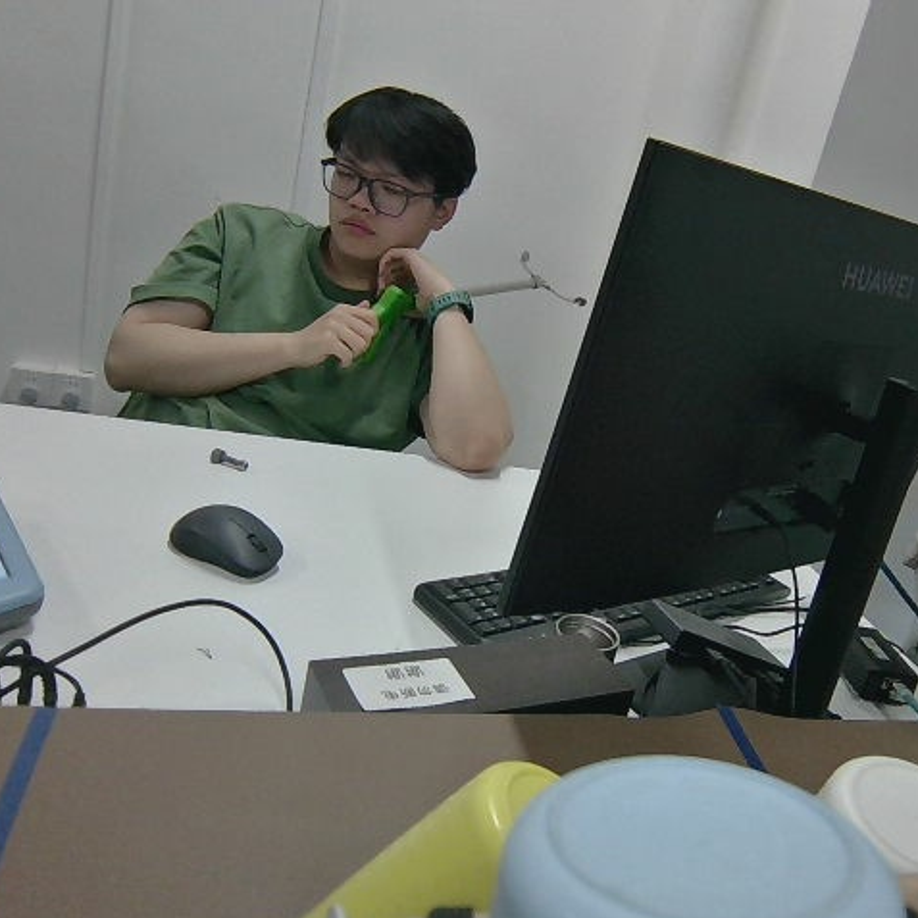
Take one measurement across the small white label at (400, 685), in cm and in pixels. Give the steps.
Actual size: about 7.6 cm
Endpoints: (352, 690), (462, 679)
Size in the image = sqrt((462 - 352)^2 + (690 - 679)^2) = 111 px
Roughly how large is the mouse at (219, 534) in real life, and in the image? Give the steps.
Actual size: about 9.8 cm
Endpoints: (179, 518), (279, 558)
Size in the image = sqrt((279 - 179)^2 + (558 - 518)^2) = 108 px
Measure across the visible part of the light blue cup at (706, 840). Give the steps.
Actual size: about 6.0 cm
Endpoints: (509, 840), (865, 840)
Size in the image = 865 - 509 = 356 px
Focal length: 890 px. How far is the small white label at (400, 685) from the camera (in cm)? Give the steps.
Distance = focal length * actual size / size in the image = 890 * 7.6 / 111 = 60.9 cm
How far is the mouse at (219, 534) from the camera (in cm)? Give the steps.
Distance = focal length * actual size / size in the image = 890 * 9.8 / 108 = 80.8 cm
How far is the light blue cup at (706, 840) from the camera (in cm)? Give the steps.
Distance = focal length * actual size / size in the image = 890 * 6.0 / 356 = 15.0 cm
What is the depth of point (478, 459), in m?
1.177
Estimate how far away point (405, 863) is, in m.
0.242
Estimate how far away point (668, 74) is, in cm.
229.2
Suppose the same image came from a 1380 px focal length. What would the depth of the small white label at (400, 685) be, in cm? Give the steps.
Distance = focal length * actual size / size in the image = 1380 * 7.6 / 111 = 94.5 cm
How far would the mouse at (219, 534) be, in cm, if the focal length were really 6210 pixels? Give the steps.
Distance = focal length * actual size / size in the image = 6210 * 9.8 / 108 = 563.5 cm
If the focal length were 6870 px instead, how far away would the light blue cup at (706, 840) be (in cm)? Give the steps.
Distance = focal length * actual size / size in the image = 6870 * 6.0 / 356 = 115.8 cm
